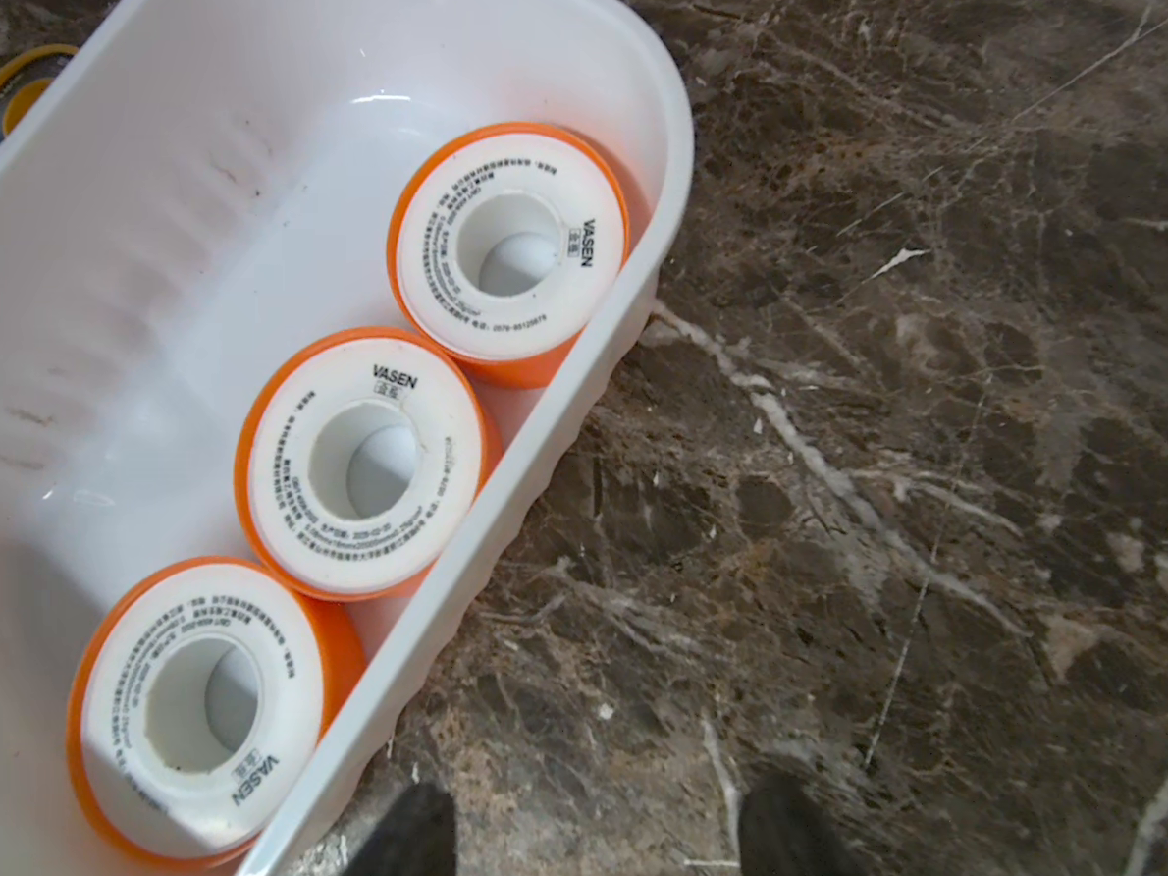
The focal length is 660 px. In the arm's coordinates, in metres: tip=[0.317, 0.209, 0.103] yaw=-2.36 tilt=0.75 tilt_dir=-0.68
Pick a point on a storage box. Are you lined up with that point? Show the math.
Storage box: at (86, 260)
Spot straight below the gripper: (634, 730)
Offset right in the image ≈ -0.161 m
Offset up in the image ≈ 0.123 m
Image right, in the arm's axes = (cos(yaw), sin(yaw)) = (cos(-2.36), sin(-2.36)) = (-0.710, -0.704)
Image up, in the arm's axes = (-sin(yaw), cos(yaw)) = (0.704, -0.710)
Move = offset right × image right + offset up × image up = -0.161 × (-0.710, -0.704) + 0.123 × (0.704, -0.710) = (0.201, 0.026) m
New position = tip + move = (0.317, 0.209) + (0.201, 0.026) = (0.518, 0.235) m
Length of the move = √(0.201² + 0.026²) = 0.203 m
Lined up (within 0.02 m)? 0.203 ≥ 0.02, so no
